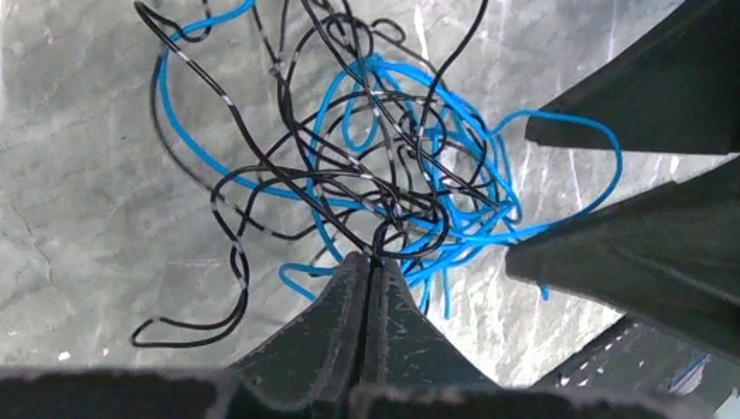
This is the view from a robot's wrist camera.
- Quick one: pixel (146, 247) nearer the lens than pixel (505, 125)?
- Yes
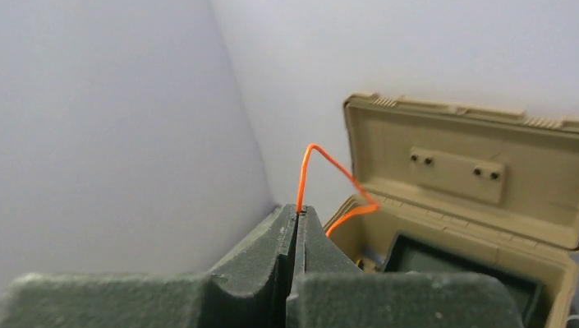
- Quick one: pixel (193, 21) nearer the lens than pixel (37, 80)?
- No
